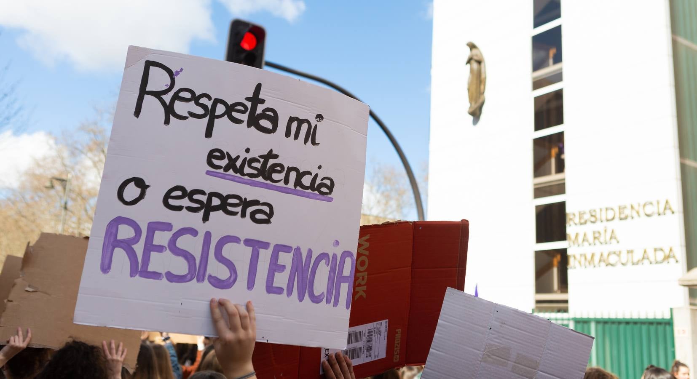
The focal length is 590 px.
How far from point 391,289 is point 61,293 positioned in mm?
1904

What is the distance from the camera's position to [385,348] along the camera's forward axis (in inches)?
101

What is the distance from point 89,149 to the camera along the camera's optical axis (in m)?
26.9

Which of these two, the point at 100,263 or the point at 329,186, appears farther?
the point at 329,186

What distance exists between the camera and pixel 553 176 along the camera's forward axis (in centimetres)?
2031

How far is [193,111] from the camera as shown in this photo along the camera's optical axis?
199cm

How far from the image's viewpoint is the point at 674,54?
56.7 feet

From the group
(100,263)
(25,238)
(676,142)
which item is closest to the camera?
(100,263)

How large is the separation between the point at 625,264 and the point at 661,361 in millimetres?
2953

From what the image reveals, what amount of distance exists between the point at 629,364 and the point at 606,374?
1328 cm

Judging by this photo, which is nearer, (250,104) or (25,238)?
(250,104)

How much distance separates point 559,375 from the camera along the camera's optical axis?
7.55ft

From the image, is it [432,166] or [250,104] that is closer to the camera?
[250,104]

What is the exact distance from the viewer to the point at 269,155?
207 cm

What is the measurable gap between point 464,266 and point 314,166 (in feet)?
3.18

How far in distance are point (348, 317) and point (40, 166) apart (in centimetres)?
3026

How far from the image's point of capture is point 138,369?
15.0 ft

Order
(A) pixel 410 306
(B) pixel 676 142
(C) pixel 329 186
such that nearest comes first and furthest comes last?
(C) pixel 329 186, (A) pixel 410 306, (B) pixel 676 142

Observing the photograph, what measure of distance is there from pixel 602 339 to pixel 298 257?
17.1m

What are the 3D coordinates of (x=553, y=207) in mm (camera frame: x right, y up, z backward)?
(7198, -645, -20781)

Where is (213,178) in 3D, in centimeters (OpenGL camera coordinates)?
(-45, 4, -197)

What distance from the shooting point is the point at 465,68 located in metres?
24.0

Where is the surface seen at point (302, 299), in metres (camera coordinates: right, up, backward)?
(-0.16, -0.38, -2.06)
